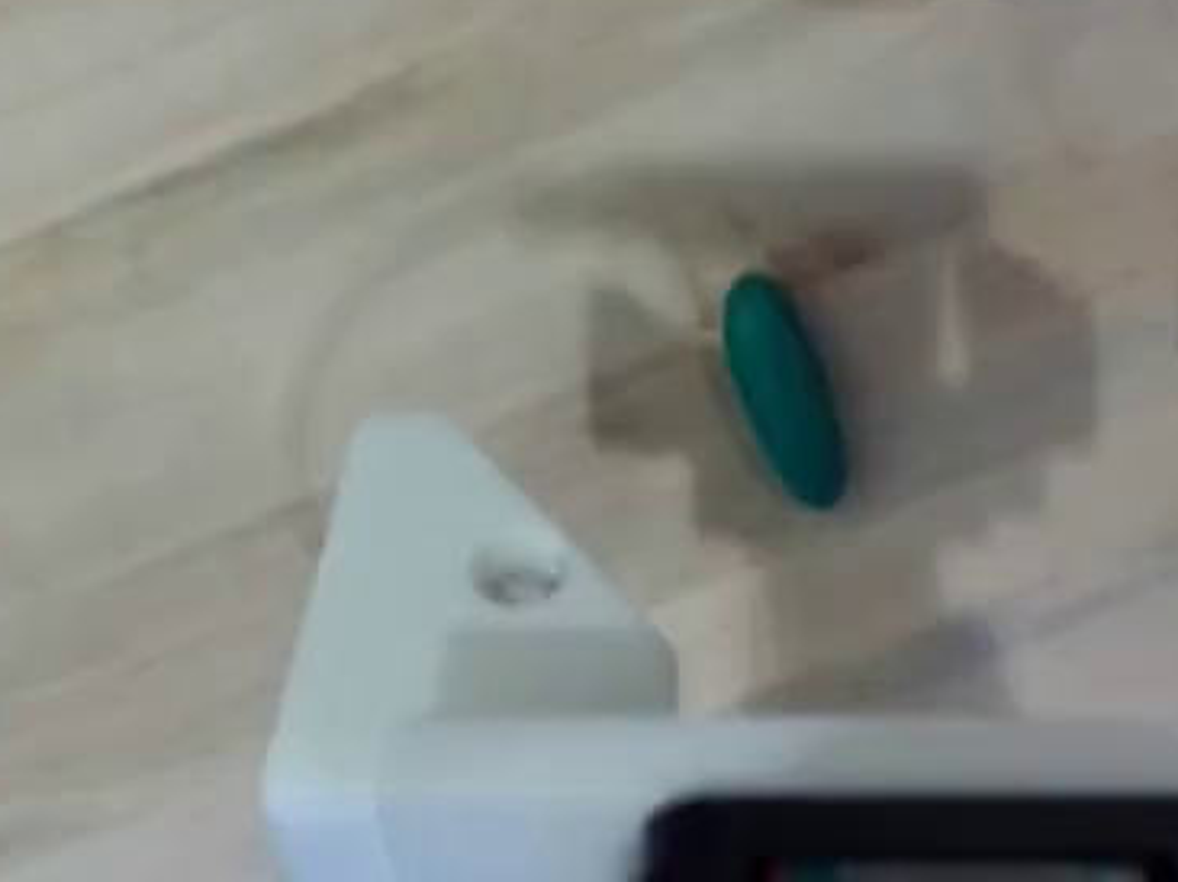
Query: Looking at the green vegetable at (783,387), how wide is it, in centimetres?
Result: 3.7 centimetres
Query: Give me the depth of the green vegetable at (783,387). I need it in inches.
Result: 17.4 inches
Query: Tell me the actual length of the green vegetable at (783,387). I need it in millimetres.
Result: 93 millimetres
